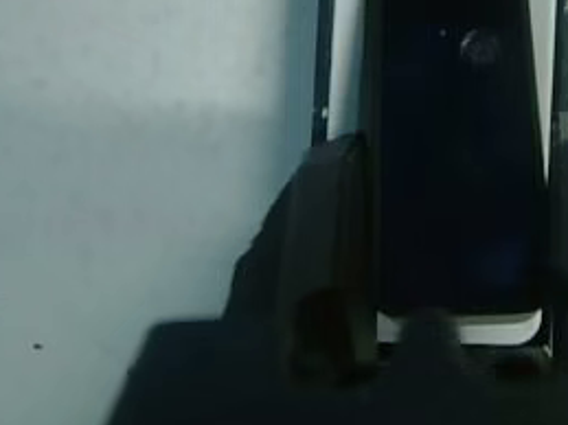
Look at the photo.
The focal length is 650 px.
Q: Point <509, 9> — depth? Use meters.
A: ~0.106 m
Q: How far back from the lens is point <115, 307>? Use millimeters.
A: ~143 mm
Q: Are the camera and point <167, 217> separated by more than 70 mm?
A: yep
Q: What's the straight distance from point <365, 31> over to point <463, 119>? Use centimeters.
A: ~2.4 cm
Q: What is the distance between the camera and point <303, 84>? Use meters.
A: ~0.140 m
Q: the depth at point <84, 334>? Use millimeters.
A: ~144 mm
